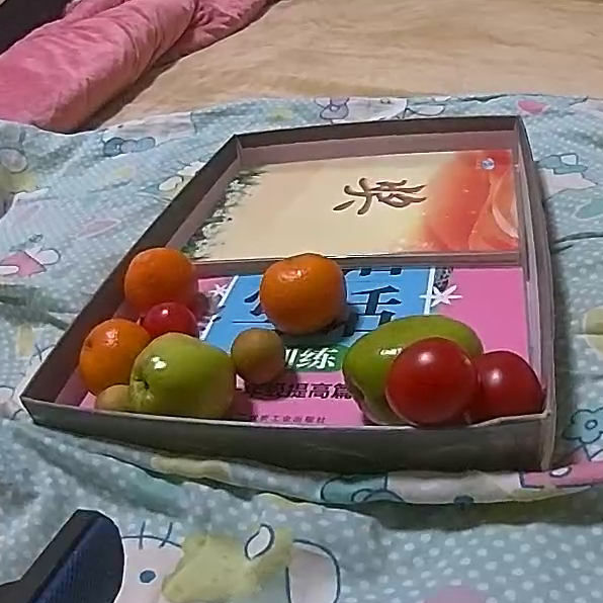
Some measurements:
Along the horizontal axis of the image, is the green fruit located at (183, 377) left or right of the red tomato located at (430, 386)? Left
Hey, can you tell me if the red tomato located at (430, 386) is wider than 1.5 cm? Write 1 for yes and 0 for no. 1
